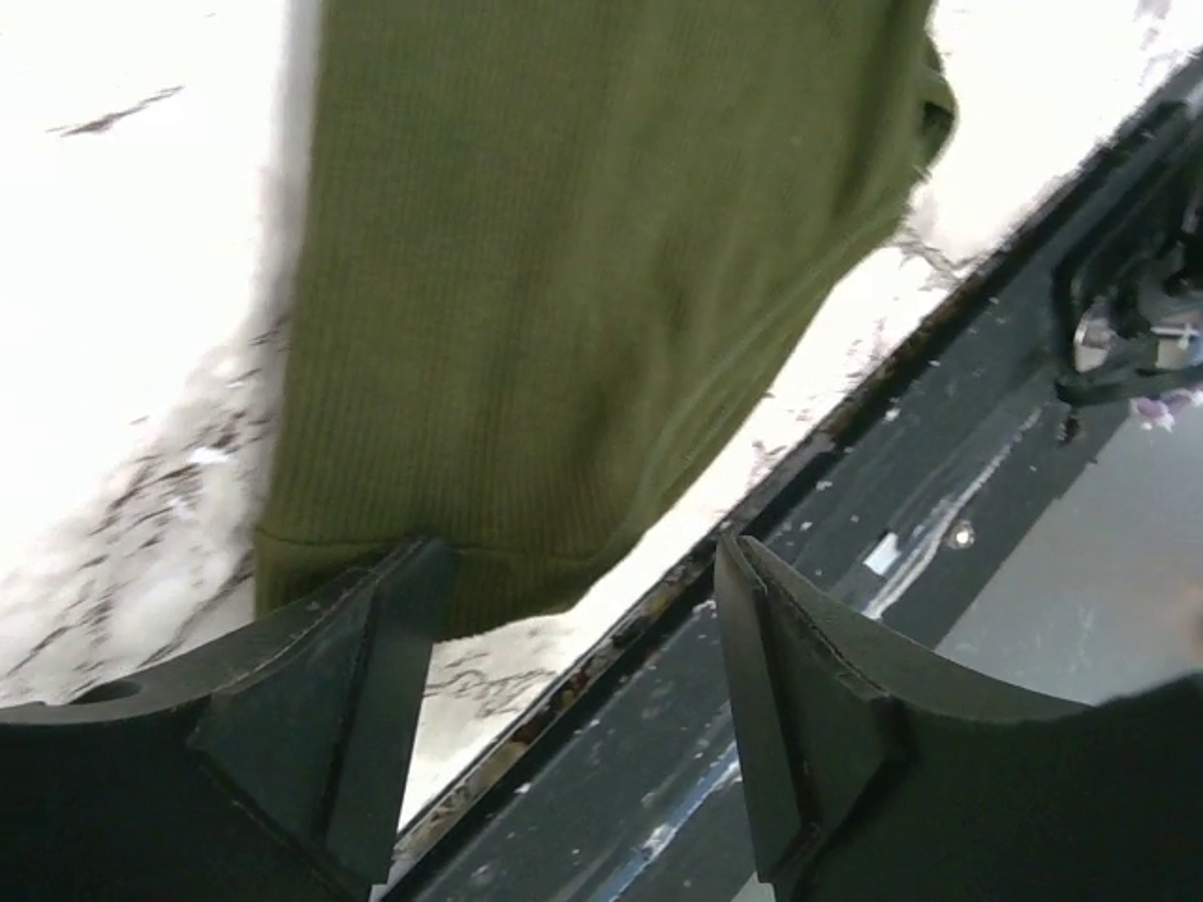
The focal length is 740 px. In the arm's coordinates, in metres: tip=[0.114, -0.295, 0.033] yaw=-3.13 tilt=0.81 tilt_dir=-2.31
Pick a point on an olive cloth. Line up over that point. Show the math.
Olive cloth: pixel (591, 211)
Where the gripper would land: (535, 528)
Error right in the picture: about 0.016 m
Error up in the picture: about 0.066 m
Picture right, in the arm's axes = (cos(yaw), sin(yaw)) = (cos(-3.13), sin(-3.13)) = (-1.000, -0.012)
Picture up, in the arm's axes = (-sin(yaw), cos(yaw)) = (0.012, -1.000)
Move = error right * picture right + error up * picture up = 0.016 * (-1.000, -0.012) + 0.066 * (0.012, -1.000) = (-0.015, -0.066) m
Goal = tip + move = (0.114, -0.295) + (-0.015, -0.066) = (0.099, -0.361) m
Length of the move = sqrt((-0.015)^2 + (-0.066)^2) = 0.068 m
Lined up before the move (within 0.02 m)? 0.068 >= 0.02, so no
